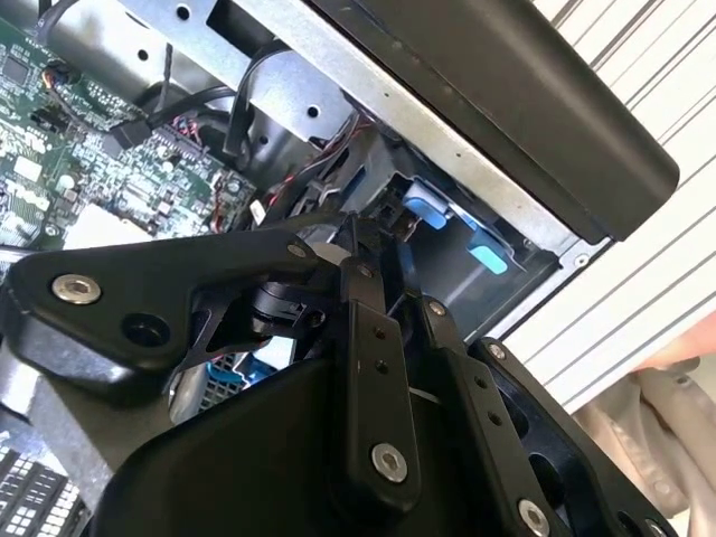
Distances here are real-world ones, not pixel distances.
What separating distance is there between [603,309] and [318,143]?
12.00 inches

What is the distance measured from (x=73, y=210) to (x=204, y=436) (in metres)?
0.286

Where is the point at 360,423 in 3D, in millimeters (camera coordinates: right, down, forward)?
(1, 24, 68)

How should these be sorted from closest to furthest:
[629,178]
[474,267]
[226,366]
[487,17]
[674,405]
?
[487,17] < [629,178] < [474,267] < [226,366] < [674,405]

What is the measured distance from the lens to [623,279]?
14.28 inches

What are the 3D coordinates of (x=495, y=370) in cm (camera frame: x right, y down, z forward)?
(3.4, 2.6, 10.9)

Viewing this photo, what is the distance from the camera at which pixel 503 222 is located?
162 millimetres

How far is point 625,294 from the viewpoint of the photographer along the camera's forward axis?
0.372 m

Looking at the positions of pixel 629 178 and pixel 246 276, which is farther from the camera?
pixel 629 178

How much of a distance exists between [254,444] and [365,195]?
0.111 m

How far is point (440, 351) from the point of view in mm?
100

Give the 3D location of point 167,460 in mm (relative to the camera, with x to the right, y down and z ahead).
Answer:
(-25, 25, 57)

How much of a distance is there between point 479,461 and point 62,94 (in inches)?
11.55

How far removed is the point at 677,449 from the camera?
610mm

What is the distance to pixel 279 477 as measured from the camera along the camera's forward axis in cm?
6.2

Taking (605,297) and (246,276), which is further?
(605,297)

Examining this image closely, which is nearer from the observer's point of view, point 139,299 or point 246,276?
point 139,299

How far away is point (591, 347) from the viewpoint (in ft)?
1.316

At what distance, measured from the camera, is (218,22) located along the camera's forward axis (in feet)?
0.571

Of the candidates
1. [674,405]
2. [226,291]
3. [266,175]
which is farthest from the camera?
[674,405]

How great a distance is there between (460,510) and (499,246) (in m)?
0.113

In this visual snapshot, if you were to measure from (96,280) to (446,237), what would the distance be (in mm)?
181

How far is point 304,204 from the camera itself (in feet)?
0.691
